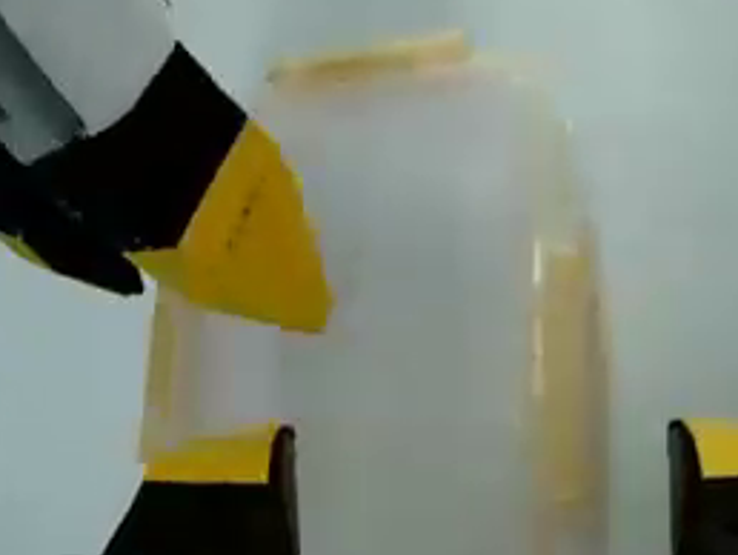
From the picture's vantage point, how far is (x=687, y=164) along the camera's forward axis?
0.19 m

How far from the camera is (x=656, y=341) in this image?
18.2 centimetres

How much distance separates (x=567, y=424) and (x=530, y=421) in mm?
13

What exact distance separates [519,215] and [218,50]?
0.19 m

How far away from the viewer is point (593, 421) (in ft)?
0.61

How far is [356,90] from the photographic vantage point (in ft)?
0.85

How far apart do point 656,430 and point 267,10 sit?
0.27 m

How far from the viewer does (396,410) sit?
218mm

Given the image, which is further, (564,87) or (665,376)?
(564,87)

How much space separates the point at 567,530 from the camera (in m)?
0.18

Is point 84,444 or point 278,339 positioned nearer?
point 278,339

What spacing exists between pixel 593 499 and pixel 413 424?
0.07 m

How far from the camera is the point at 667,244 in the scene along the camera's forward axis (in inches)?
7.31

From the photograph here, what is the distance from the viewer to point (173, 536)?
8.0 centimetres

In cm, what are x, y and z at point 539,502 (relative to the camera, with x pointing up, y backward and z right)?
(-7.7, -18.8, 5.3)

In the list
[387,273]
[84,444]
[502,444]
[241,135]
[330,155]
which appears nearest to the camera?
[241,135]

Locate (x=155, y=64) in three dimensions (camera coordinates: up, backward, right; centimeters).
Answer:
(2.4, -6.7, -2.7)

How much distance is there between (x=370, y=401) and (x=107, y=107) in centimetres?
17.4

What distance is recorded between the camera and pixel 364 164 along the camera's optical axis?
0.25 meters

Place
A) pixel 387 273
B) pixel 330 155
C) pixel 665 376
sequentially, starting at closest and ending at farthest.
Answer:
1. pixel 665 376
2. pixel 387 273
3. pixel 330 155

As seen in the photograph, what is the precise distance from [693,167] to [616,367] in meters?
0.07

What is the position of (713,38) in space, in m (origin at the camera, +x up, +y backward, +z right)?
(0.087, -0.190, 0.130)
